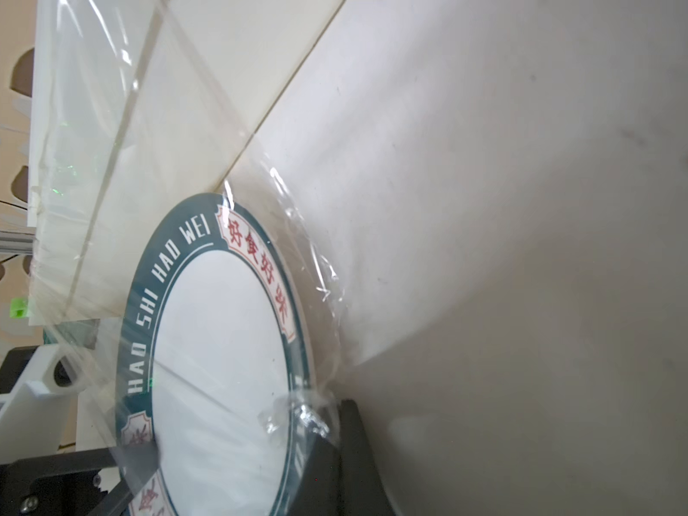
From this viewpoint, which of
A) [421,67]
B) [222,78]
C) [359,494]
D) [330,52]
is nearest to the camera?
[359,494]

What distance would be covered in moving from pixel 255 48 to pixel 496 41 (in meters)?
0.10

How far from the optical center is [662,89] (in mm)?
56

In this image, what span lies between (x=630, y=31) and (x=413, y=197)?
53mm

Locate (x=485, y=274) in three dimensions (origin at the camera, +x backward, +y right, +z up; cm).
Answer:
(-7.5, 3.6, -0.4)

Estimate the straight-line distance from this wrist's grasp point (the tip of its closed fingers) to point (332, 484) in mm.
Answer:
31

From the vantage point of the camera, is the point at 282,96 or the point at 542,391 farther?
the point at 282,96

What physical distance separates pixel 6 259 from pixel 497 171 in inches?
37.48

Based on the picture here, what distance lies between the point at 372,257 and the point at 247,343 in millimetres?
72

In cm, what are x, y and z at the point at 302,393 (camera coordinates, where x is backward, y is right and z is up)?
(-11.0, -1.6, -4.8)

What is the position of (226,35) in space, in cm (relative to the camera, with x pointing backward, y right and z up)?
(-12.6, -5.3, 9.2)

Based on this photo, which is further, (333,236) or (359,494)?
(333,236)

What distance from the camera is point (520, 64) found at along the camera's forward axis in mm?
72

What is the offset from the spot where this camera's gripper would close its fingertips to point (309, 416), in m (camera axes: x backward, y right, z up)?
(-0.012, -0.010, -0.005)

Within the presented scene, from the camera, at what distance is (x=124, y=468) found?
0.592ft

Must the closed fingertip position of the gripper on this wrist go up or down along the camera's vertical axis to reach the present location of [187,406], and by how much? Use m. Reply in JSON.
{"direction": "down", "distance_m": 0.029}

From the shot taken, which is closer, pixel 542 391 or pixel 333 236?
pixel 542 391

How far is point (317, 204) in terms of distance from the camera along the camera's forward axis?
4.40 inches

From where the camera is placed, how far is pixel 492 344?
73 mm

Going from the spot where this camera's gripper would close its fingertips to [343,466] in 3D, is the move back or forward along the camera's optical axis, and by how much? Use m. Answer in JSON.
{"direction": "back", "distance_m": 0.026}

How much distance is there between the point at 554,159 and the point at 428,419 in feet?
0.23

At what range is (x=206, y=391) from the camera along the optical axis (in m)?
0.15

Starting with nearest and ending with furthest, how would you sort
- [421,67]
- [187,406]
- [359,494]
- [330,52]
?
[359,494], [421,67], [330,52], [187,406]

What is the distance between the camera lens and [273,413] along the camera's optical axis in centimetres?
11.9

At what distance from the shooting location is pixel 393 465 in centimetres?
8.7

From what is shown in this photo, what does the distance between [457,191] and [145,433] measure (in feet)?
0.76

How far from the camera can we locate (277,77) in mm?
124
